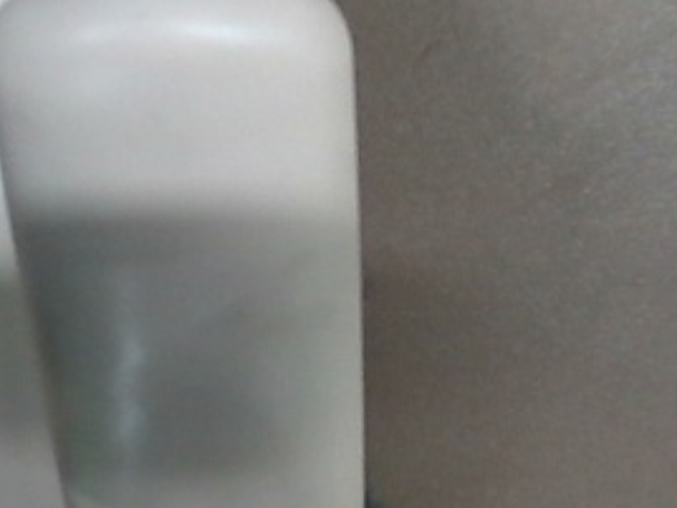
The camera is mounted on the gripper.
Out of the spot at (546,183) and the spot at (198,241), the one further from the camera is the spot at (546,183).
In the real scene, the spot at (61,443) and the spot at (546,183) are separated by nine centimetres, point to point.
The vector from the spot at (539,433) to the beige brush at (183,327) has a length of nine centimetres.
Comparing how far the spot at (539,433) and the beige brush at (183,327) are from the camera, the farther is the spot at (539,433).
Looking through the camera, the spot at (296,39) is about eleven centimetres away.
